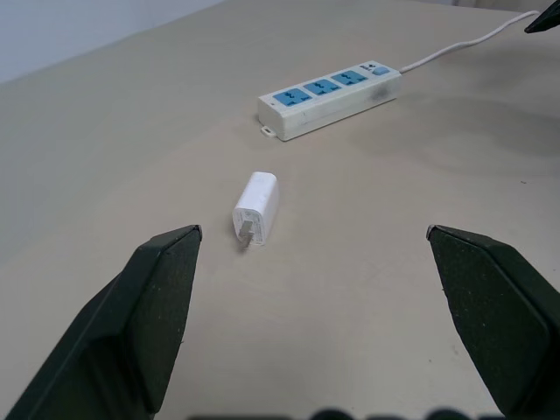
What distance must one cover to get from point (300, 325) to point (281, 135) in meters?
0.218

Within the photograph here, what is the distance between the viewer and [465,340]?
0.275 ft

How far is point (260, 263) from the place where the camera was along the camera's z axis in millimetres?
257

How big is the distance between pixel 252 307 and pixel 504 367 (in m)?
0.177

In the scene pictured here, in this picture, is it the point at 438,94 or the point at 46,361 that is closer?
the point at 46,361

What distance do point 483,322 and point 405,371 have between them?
13.3 cm

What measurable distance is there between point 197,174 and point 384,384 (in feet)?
0.804

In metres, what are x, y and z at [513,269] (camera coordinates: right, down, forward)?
(0.047, 0.012, 0.070)

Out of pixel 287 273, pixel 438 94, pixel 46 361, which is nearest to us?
pixel 46 361

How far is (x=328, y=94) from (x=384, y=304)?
0.247 m

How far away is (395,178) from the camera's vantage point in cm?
32.0

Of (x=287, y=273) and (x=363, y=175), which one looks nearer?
(x=287, y=273)

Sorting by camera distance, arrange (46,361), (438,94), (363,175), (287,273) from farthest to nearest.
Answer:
(438,94) > (363,175) > (287,273) > (46,361)

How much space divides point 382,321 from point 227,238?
131 millimetres

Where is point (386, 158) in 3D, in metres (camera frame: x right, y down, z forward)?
(0.104, -0.052, 0.343)

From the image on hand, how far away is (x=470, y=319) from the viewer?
82 millimetres

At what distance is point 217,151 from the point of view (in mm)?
368

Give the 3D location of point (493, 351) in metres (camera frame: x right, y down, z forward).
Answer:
(0.045, 0.030, 0.073)

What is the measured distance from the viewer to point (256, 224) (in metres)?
0.255

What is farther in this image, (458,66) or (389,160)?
(458,66)

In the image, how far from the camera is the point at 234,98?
1.490 ft

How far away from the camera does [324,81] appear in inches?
15.92

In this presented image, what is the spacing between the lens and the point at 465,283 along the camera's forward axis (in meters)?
0.084
